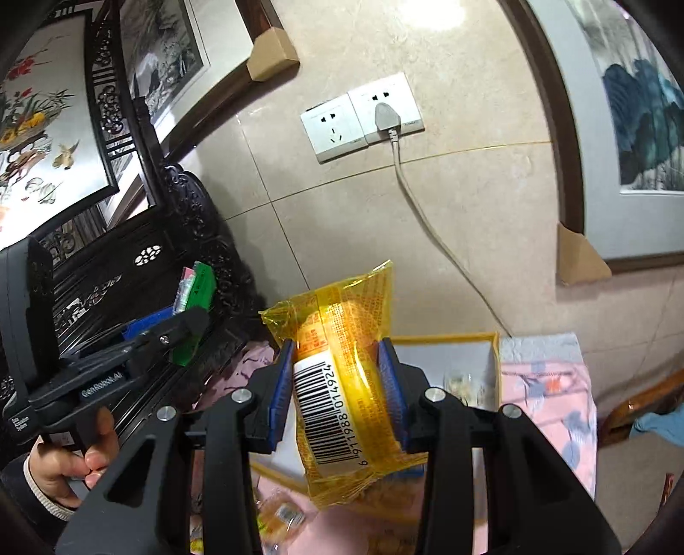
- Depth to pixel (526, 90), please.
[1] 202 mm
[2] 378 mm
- 1
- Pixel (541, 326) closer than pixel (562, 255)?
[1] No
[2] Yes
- 1
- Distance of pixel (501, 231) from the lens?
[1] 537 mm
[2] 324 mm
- 2
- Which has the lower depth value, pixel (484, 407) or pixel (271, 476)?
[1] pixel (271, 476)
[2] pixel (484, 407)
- 1
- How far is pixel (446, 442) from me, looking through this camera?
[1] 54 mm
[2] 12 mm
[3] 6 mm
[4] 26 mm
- 1
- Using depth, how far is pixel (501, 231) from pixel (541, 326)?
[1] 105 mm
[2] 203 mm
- 2
